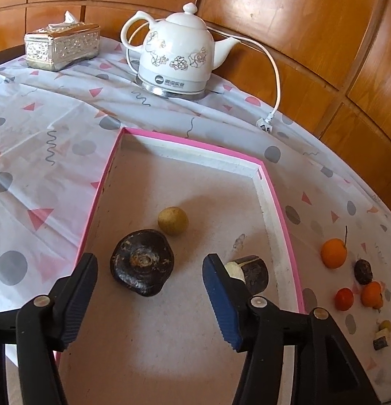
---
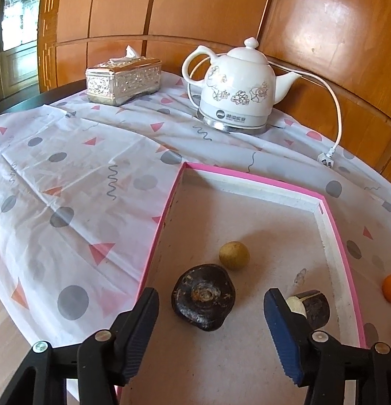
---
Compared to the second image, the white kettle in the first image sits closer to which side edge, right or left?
Left.
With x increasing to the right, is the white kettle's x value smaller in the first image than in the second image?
Yes.
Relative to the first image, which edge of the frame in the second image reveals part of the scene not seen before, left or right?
Left.
